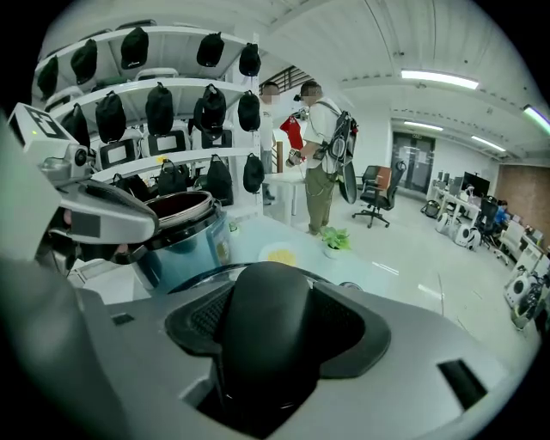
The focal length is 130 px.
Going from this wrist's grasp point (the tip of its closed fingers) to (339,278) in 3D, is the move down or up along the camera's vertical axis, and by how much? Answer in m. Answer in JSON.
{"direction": "down", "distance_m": 0.111}

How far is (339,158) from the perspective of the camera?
1012 millimetres

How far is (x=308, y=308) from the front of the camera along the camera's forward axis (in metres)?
0.089

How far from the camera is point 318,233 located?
58.45 inches

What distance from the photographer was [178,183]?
53.7cm

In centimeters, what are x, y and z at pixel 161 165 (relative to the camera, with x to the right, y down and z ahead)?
(-57.3, -26.9, 51.4)

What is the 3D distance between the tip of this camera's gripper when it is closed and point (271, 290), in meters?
0.013

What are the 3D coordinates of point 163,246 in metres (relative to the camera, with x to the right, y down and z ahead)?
(-0.167, 0.043, 0.162)

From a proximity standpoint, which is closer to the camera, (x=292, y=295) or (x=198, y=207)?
(x=292, y=295)

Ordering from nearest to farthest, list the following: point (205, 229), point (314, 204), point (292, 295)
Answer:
point (292, 295), point (205, 229), point (314, 204)

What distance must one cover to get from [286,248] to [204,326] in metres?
0.384

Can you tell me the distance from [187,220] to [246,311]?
180 mm

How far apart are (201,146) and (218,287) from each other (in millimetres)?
983

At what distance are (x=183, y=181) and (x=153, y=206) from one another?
1.132 feet

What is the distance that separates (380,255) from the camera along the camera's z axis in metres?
1.289

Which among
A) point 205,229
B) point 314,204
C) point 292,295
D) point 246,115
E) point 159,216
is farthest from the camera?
point 314,204

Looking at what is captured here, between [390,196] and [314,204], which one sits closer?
[314,204]

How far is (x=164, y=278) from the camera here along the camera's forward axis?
0.568ft

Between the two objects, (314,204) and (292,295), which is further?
(314,204)

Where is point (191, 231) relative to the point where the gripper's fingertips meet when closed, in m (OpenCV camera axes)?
(-0.128, -0.030, 0.086)

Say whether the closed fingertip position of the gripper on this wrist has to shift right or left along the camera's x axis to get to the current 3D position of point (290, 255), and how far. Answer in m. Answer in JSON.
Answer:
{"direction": "right", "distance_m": 0.064}

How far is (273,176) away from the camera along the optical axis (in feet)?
5.176

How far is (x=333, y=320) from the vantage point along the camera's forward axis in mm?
72

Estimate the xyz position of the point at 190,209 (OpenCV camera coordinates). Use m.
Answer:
(-0.142, -0.015, 0.200)

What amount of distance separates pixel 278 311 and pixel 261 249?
14.23 inches

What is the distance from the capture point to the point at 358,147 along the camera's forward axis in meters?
3.124

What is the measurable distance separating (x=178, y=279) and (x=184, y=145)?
2.873ft
